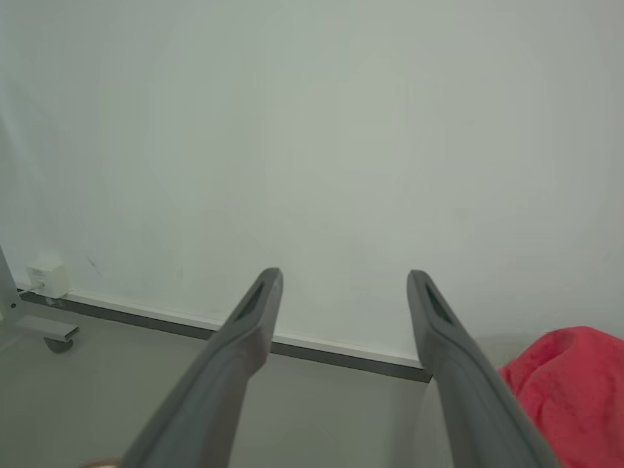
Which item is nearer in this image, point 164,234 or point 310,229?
point 310,229

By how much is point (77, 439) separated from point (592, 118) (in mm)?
1102

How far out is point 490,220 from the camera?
57.1 cm

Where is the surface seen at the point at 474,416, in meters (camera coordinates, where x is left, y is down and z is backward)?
(-0.031, 0.035, -0.055)

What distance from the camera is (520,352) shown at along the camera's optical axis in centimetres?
35.7

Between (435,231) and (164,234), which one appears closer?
(435,231)

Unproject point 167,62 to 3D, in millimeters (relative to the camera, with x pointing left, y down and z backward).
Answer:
(275, -327, -655)

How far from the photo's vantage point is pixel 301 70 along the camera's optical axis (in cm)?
58.9

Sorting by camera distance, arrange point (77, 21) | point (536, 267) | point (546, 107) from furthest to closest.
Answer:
1. point (77, 21)
2. point (536, 267)
3. point (546, 107)

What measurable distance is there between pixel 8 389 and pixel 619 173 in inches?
51.87

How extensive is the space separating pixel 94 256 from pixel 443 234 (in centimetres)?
88.6

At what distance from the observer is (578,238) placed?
0.532 metres

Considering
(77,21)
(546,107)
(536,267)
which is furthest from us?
(77,21)

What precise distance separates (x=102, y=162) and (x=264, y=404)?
662mm

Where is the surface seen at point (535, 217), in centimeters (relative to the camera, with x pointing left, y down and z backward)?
(-41.4, -3.3, -54.5)

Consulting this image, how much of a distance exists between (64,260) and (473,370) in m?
1.128

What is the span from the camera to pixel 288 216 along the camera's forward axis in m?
0.693

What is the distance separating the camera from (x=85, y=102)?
73.7 centimetres

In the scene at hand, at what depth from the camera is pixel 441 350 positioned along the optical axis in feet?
0.236

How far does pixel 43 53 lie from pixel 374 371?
102.6 centimetres

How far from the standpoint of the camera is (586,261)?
0.540 meters

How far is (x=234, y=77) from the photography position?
0.628 meters

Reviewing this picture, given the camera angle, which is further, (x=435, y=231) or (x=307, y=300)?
(x=307, y=300)
